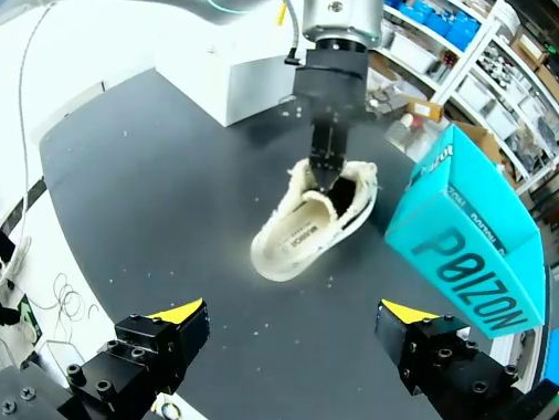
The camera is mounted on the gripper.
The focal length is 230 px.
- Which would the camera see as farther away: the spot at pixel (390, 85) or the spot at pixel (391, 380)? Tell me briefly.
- The spot at pixel (390, 85) is the more distant one.
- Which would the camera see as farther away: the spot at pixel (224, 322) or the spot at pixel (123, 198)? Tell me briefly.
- The spot at pixel (123, 198) is the more distant one.
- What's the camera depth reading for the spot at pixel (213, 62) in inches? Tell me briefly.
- 13.7 inches, roughly.
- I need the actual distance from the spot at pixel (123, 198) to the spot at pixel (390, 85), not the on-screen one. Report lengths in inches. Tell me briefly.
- Close to 85.9 inches.
